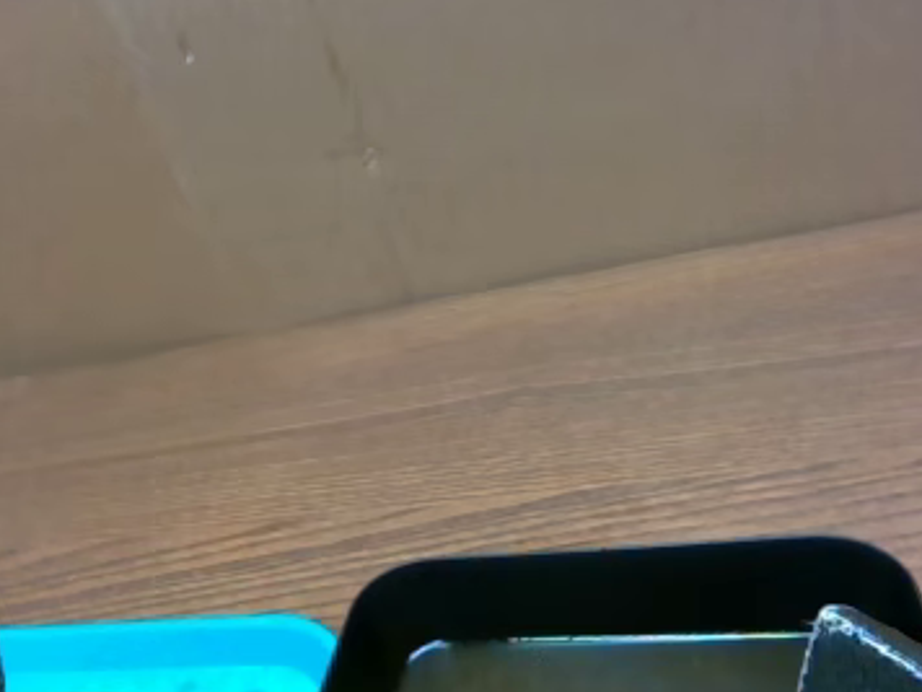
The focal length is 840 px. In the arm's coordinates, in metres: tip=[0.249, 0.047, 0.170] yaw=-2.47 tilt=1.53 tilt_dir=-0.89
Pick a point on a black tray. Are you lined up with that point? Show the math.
Black tray: at (615, 592)
Going straight down, the gripper lands: below the image
Gap right in the image ≈ 0.035 m
Gap up in the image ≈ 0.165 m
Image right, in the arm's axes = (cos(yaw), sin(yaw)) = (cos(-2.47), sin(-2.47)) = (-0.783, -0.622)
Image up, in the arm's axes = (-sin(yaw), cos(yaw)) = (0.622, -0.783)
Move = gap right × image right + gap up × image up = 0.035 × (-0.783, -0.622) + 0.165 × (0.622, -0.783) = (0.075, -0.151) m
Goal = tip + move = (0.249, 0.047) + (0.075, -0.151) = (0.324, -0.104) m
Distance to move = √(0.075² + (-0.151)²) = 0.169 m
Lined up (within 0.02 m)? 0.169 ≥ 0.02, so no
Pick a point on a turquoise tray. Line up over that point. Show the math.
Turquoise tray: at (172, 651)
Going straight down, the gripper lands: below the image
Gap right in the image ≈ -0.157 m
Gap up in the image ≈ 0.201 m
Image right, in the arm's axes = (cos(yaw), sin(yaw)) = (cos(-2.47), sin(-2.47)) = (-0.783, -0.622)
Image up, in the arm's axes = (-sin(yaw), cos(yaw)) = (0.622, -0.783)
Move = gap right × image right + gap up × image up = -0.157 × (-0.783, -0.622) + 0.201 × (0.622, -0.783) = (0.248, -0.060) m
Goal = tip + move = (0.249, 0.047) + (0.248, -0.060) = (0.497, -0.013) m
Distance to move = √(0.248² + (-0.060)²) = 0.255 m
Lined up before moving (within 0.02 m)? 0.255 ≥ 0.02, so no
